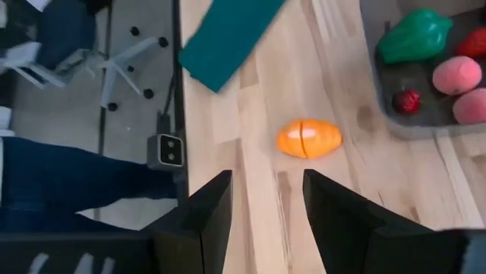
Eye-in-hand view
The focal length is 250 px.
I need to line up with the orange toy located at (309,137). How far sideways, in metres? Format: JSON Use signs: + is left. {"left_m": -0.053}
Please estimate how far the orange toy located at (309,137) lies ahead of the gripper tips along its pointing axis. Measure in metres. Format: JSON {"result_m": 0.148}
